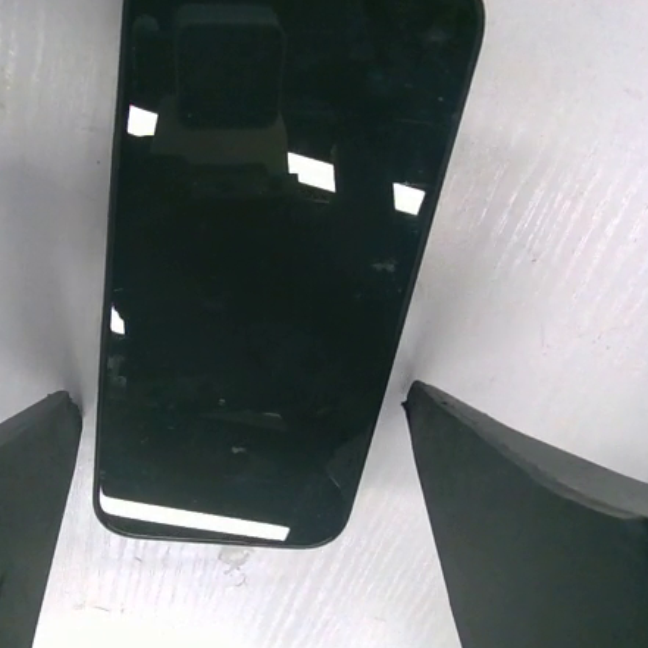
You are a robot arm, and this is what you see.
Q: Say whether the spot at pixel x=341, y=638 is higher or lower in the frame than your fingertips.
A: lower
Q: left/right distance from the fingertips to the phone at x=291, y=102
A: 1.0 centimeters to the right
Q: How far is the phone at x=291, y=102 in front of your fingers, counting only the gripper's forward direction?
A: 3.2 centimeters
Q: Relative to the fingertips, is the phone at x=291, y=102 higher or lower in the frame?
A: higher
